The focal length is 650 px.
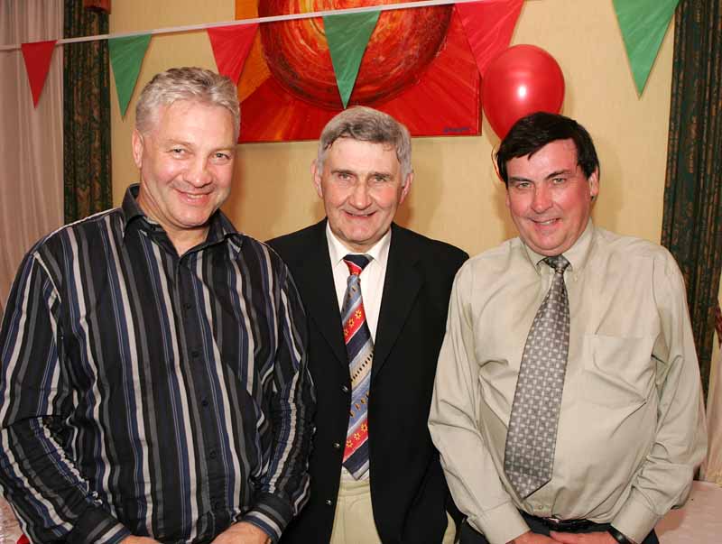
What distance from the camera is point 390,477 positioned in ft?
5.95

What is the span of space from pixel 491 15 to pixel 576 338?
2187 mm

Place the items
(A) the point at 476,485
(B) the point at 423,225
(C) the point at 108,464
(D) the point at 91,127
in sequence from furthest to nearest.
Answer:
1. (D) the point at 91,127
2. (B) the point at 423,225
3. (A) the point at 476,485
4. (C) the point at 108,464

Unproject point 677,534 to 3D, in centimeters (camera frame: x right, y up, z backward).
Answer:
(135, -112, -275)

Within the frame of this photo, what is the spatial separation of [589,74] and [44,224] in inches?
146

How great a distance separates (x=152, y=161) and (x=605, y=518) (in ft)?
4.72

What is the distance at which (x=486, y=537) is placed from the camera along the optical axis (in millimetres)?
1689

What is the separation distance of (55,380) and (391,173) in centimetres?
107

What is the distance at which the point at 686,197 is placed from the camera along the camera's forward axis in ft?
10.2

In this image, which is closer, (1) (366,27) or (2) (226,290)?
(2) (226,290)

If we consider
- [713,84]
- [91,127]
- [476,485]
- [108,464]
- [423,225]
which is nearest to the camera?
[108,464]

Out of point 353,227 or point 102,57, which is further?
point 102,57

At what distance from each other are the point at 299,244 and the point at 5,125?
361cm

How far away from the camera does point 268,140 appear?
3918 mm

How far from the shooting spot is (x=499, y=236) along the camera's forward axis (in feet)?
11.6

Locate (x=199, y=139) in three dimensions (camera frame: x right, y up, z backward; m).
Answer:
(-0.37, 0.31, -1.49)

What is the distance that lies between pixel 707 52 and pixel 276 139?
7.61ft

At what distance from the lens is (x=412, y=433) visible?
188 cm

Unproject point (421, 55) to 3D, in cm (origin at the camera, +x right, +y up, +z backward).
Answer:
(33, 117, -350)

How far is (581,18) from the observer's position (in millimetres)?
3270

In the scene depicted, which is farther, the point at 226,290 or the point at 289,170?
the point at 289,170

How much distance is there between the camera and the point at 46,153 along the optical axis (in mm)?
4547

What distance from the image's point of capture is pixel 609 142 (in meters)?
3.27
